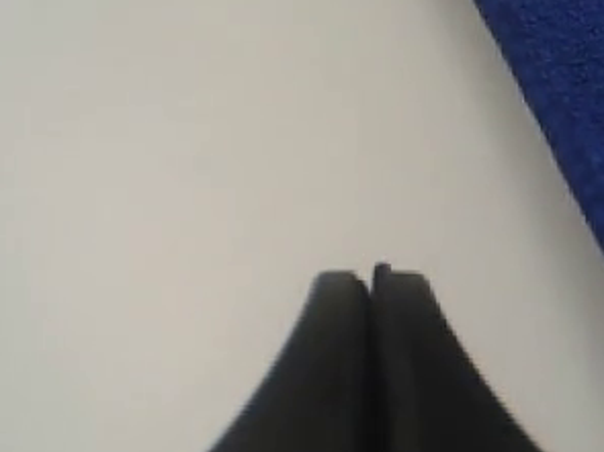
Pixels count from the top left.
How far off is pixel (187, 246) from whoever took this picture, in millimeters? roughly 204 millimeters
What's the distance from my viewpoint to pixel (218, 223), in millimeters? roughly 203 millimeters
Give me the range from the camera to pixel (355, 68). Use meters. roughly 0.194 meters
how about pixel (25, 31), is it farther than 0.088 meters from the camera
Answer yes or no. yes
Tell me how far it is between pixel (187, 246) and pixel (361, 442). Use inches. roughly 4.8 inches
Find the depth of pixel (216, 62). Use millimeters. roughly 200 millimeters
